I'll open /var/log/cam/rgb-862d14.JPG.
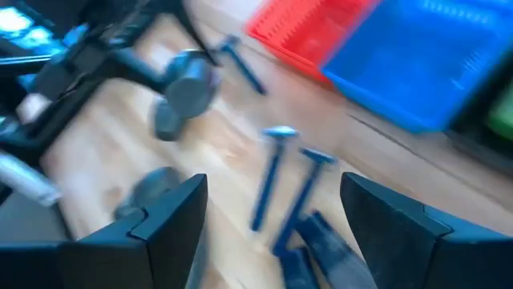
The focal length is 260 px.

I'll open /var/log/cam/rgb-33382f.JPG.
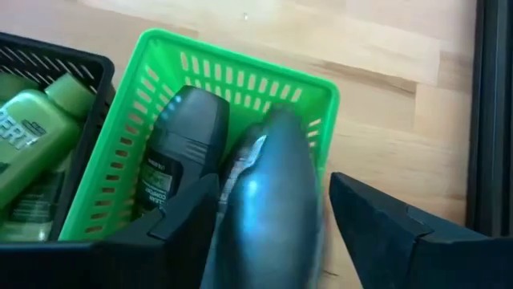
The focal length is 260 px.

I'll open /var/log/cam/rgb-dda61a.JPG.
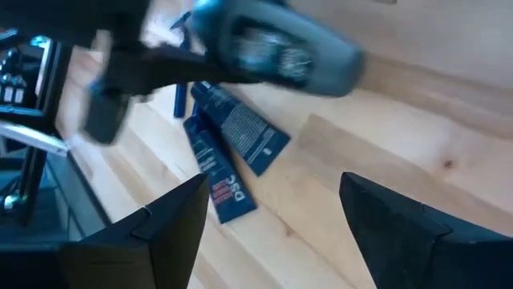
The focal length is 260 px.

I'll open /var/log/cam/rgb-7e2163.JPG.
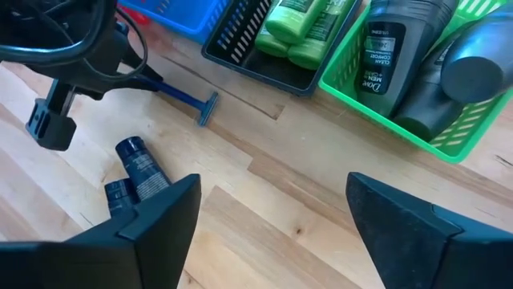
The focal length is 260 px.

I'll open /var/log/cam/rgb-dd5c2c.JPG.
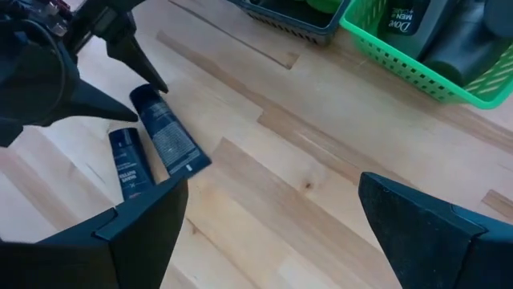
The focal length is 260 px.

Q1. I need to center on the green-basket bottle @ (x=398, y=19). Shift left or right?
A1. Right.

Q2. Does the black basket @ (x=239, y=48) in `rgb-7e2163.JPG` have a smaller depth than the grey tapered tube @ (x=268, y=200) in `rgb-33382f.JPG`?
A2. No.

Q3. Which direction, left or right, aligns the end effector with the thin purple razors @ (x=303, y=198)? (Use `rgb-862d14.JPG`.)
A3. Right.

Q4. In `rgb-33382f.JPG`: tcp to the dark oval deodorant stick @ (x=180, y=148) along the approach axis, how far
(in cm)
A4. 3.8 centimeters.

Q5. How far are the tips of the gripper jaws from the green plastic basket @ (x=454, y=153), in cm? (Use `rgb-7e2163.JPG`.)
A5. 13.8 centimeters.

